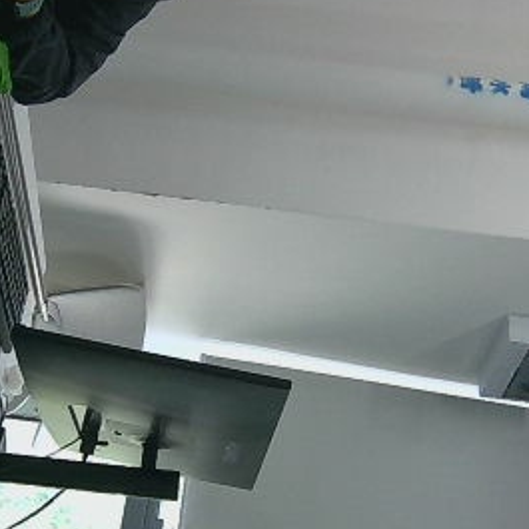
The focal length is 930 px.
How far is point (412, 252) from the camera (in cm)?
241.4
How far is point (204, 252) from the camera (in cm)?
253.9
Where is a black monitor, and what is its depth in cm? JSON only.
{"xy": [152, 414], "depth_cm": 116.5}
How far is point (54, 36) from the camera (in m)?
1.305
